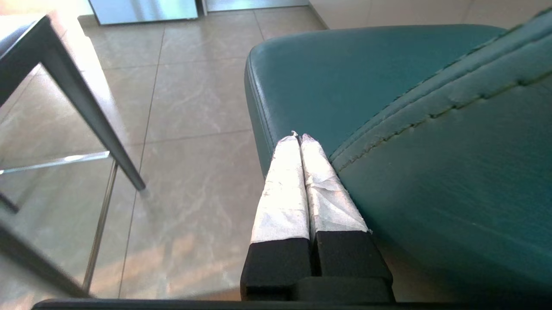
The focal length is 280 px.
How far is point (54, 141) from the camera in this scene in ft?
3.655

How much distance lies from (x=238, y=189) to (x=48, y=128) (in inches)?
34.21

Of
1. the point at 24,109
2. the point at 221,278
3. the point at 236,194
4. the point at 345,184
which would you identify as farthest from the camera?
the point at 24,109

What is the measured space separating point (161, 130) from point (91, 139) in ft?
0.901

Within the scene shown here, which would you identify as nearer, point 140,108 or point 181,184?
point 181,184

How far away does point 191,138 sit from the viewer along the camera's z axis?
3.874ft

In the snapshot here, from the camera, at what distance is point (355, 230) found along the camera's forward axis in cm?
8.3

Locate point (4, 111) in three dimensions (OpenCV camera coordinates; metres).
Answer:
(-1.196, -0.206, 1.217)

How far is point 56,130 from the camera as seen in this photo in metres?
1.158

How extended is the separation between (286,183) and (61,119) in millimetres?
1470

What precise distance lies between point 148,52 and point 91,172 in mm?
965

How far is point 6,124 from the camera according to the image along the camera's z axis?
1166mm

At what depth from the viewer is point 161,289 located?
74.8 cm

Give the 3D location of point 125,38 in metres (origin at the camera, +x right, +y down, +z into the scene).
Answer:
(-0.966, -0.771, 1.778)

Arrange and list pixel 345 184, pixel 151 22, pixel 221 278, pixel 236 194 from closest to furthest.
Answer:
pixel 345 184, pixel 221 278, pixel 236 194, pixel 151 22

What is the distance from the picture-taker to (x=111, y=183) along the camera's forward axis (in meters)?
0.988

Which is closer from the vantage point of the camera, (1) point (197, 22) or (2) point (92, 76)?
(2) point (92, 76)

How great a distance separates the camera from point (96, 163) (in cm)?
104.8

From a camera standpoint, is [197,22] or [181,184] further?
[197,22]

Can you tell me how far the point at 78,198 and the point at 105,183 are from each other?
0.091 metres

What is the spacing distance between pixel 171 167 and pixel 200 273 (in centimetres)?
44.1

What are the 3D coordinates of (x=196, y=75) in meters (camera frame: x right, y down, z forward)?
(-0.440, -0.457, 1.533)

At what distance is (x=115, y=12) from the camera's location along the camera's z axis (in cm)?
169.0
